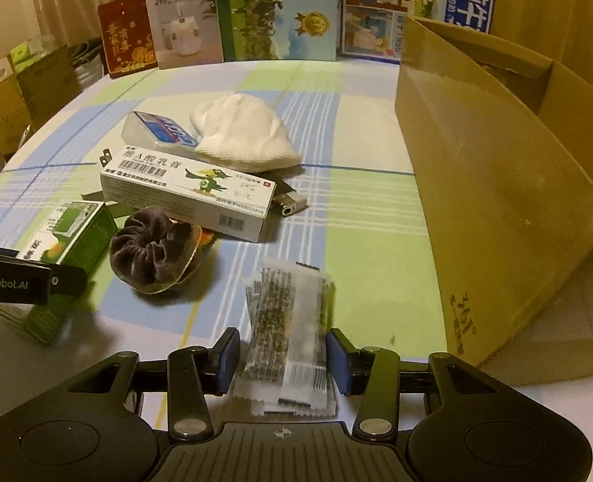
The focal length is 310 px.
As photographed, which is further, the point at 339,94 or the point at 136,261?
the point at 339,94

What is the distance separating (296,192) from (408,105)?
0.159 metres

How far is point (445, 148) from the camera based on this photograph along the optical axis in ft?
0.618

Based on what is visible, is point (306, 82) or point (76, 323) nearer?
point (76, 323)

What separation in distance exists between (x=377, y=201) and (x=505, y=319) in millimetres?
161

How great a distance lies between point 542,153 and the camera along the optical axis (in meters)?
0.083

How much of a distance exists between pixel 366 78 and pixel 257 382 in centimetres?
47.3

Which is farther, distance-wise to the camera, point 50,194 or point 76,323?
point 50,194

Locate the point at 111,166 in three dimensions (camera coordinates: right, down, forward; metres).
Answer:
(-0.134, -0.056, 0.198)

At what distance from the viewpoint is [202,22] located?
17.60 inches

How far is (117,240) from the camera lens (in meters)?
0.176

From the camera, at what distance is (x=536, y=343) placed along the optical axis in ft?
0.322

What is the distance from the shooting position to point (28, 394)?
133 mm

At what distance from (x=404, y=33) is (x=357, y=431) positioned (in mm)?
369

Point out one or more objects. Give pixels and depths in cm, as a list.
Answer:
- sachet [290, 339]: 13.0 cm

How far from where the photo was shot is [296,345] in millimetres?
129

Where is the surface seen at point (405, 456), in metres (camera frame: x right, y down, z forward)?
(0.021, 0.040, 0.047)

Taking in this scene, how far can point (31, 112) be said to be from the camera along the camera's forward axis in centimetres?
75.8
